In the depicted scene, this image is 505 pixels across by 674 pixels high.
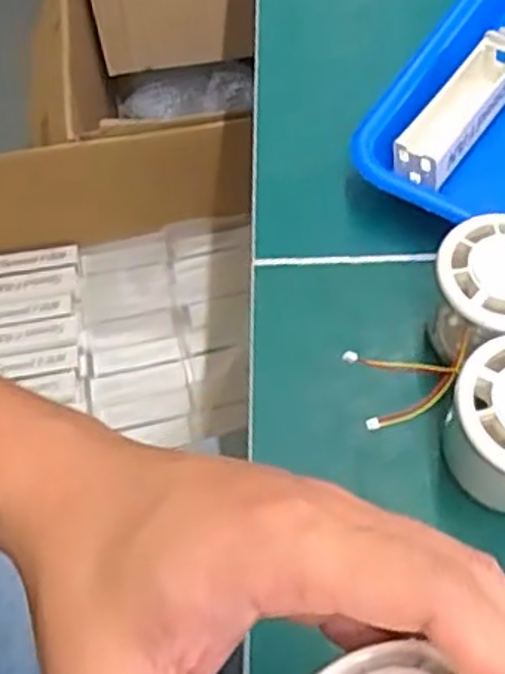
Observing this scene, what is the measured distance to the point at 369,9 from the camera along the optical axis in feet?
1.689

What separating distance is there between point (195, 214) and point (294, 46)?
470 millimetres

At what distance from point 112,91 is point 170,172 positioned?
0.330 m

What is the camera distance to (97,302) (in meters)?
0.965

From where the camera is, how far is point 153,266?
988 millimetres

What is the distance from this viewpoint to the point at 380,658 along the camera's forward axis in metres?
0.243

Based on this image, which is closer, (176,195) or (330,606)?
(330,606)

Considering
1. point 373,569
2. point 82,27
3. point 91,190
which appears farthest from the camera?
point 82,27

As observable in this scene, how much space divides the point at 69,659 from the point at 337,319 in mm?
222

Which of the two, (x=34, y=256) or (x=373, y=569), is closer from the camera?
(x=373, y=569)

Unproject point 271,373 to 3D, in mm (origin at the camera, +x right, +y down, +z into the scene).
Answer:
(9, 16, 407)

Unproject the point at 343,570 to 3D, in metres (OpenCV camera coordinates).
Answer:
(0.022, 0.055, 0.214)

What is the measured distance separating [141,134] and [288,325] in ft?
1.679

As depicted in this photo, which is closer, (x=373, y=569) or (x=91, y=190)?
(x=373, y=569)

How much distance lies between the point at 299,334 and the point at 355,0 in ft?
0.806

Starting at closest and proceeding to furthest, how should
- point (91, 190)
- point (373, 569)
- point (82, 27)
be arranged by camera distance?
point (373, 569)
point (91, 190)
point (82, 27)

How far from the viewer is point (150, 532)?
9.17 inches

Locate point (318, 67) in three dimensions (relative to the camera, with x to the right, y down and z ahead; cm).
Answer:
(4.0, -16.8, 50.1)

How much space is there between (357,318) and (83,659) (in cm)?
22.5

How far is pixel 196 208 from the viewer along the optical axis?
957mm

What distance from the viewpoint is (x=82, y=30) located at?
1092 millimetres

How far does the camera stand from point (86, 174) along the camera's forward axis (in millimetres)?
900

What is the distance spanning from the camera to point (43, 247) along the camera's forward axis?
0.985 meters
